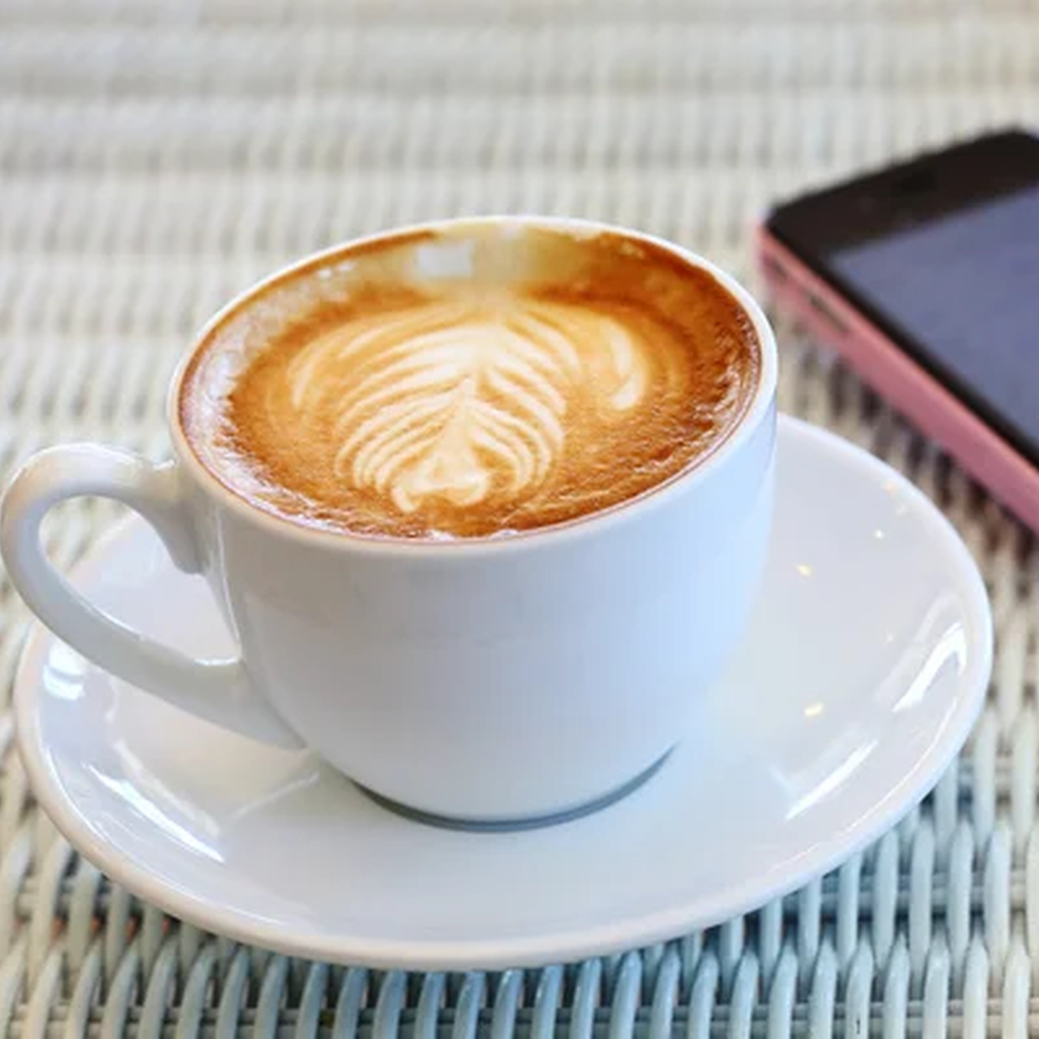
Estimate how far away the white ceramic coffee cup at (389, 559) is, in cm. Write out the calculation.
Endpoints: (0, 520), (770, 520)
Physical span ≈ 11.9 cm
Span in the image = 770 - 0 = 770 px
Focal length ≈ 4280 px
Distance from the camera = focal length * physical span / span in the image = 4280 * 11.9 / 770 = 66.1 cm
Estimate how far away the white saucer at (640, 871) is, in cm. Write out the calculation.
Endpoints: (26, 774), (990, 621)
Physical span ≈ 15.5 cm
Span in the image = sqrt((990 - 26)^2 + (774 - 621)^2) = 976 px
Distance from the camera = focal length * physical span / span in the image = 4280 * 15.5 / 976 = 68.0 cm
